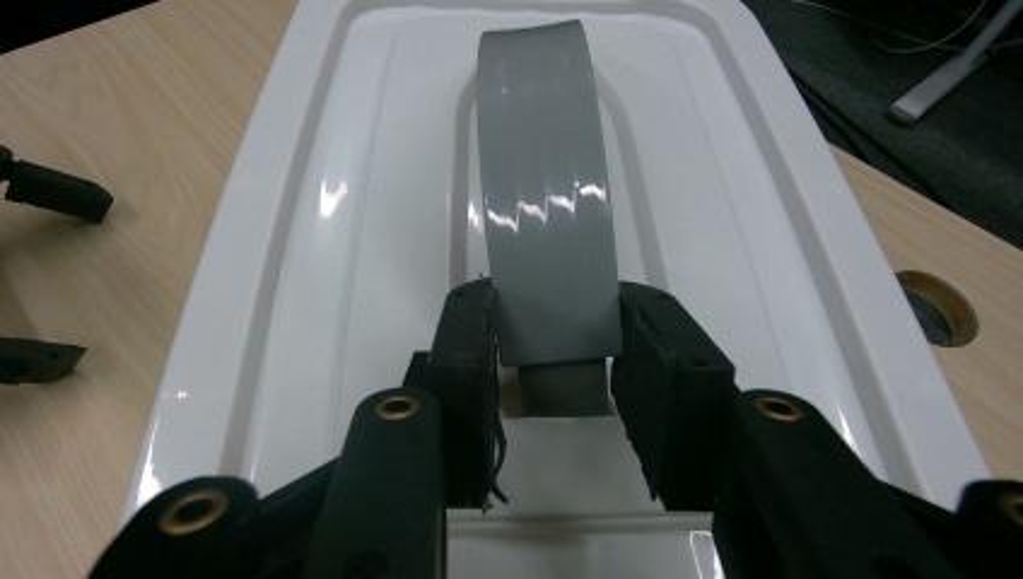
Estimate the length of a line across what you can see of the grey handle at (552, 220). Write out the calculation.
True span ≈ 2.3 cm
Edges: (487, 227), (611, 215)
Span in pixels = √((611 - 487)² + (227 - 215)²) = 125 px
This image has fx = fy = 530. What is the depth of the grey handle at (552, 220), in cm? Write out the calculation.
Distance from the camera = focal length × true span / span in pixels = 530 × 2.3 / 125 = 9.8 cm
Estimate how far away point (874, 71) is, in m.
1.472
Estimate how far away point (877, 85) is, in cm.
143.6
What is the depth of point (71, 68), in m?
0.360
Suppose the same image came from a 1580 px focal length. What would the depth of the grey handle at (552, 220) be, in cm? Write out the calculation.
Distance from the camera = focal length × true span / span in pixels = 1580 × 2.3 / 125 = 29.1 cm
